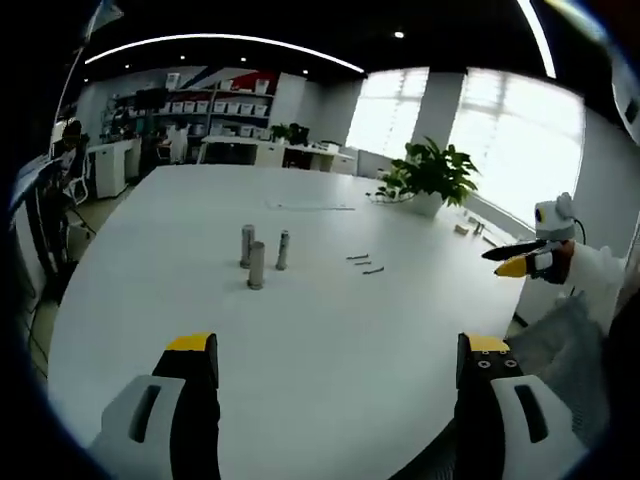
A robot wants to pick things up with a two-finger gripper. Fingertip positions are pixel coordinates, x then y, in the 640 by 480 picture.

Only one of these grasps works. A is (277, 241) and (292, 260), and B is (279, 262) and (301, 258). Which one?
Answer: A

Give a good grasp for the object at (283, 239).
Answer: [[276, 243], [290, 258]]

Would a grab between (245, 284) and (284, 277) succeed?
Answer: No

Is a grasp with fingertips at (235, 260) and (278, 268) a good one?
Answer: Yes

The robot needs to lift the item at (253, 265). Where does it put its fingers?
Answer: [[241, 264], [271, 266]]

